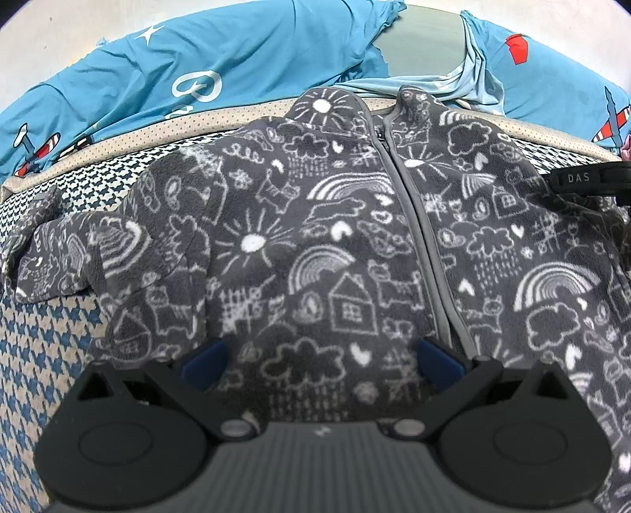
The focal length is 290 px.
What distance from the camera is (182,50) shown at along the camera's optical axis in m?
0.28

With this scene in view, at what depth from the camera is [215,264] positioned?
0.17 metres

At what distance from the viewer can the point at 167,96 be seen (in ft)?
1.02

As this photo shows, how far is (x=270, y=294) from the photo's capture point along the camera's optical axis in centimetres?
15.2

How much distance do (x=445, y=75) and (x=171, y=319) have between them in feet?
1.37

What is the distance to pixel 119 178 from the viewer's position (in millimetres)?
271

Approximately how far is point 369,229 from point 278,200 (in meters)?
0.07

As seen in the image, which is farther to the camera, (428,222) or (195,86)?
(195,86)

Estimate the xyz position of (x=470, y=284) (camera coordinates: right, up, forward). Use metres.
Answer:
(0.087, -0.008, 0.157)

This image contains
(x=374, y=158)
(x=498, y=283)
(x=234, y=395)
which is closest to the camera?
(x=234, y=395)

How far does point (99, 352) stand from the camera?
0.12 meters

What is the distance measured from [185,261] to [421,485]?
0.15m

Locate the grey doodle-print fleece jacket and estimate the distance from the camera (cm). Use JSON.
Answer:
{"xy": [316, 245], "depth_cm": 16.9}

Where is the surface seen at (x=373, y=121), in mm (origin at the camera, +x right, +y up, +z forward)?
(48, 141, 249)

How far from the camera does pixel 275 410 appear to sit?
0.389 feet

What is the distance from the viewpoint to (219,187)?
16.8 centimetres

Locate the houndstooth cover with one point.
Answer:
[36, 355]

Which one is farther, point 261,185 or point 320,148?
point 320,148

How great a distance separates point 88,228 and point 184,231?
89 millimetres
